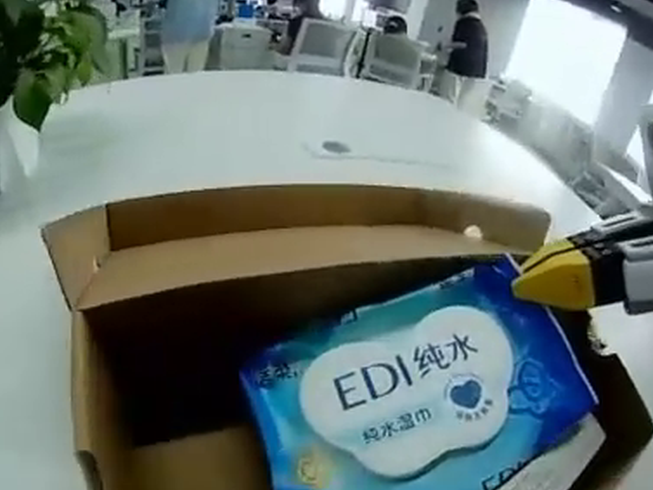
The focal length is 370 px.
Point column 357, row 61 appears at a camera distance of 3023 millimeters.
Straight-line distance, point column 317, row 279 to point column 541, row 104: 4820 millimeters.
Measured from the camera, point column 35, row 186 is 355 millimeters away.
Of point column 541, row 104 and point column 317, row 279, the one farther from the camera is point column 541, row 104.
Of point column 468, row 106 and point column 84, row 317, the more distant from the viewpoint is point column 468, row 106.
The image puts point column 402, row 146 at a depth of 612 millimeters.
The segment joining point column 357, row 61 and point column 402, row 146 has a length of 2856 millimeters.
